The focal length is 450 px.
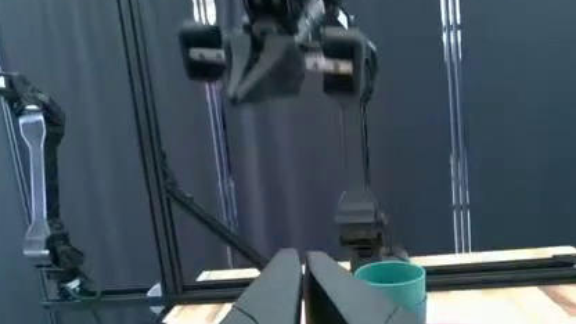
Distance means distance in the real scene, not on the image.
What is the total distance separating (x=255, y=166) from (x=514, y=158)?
700 millimetres

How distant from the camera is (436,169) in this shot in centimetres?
118.3

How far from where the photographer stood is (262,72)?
0.390 metres

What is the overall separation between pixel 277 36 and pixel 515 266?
1.828ft

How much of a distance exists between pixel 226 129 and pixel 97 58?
18.13 inches

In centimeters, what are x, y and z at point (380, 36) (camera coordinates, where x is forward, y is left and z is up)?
(117.6, -23.0, 31.3)

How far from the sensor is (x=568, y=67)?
43.23 inches

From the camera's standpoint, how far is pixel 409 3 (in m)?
1.161

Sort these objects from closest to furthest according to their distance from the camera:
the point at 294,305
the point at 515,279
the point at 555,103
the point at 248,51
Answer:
the point at 294,305, the point at 248,51, the point at 515,279, the point at 555,103

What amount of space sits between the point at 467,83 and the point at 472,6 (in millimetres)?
182

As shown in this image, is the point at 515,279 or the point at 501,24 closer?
the point at 515,279

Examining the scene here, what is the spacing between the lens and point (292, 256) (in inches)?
3.91

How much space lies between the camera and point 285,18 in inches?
15.98

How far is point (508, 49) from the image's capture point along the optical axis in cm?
112.5

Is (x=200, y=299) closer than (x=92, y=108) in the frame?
Yes

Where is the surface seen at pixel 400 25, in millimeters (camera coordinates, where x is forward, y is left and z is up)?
(1169, -279, 337)

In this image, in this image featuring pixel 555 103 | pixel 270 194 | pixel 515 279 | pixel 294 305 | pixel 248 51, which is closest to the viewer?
pixel 294 305

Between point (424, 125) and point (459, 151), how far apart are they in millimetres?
108

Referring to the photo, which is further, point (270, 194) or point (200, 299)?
point (270, 194)

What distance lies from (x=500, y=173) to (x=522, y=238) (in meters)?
0.173

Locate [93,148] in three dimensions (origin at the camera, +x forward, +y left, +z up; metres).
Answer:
(1.421, 0.627, 0.042)

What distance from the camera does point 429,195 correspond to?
3.898ft

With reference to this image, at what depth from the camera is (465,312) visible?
0.608 meters
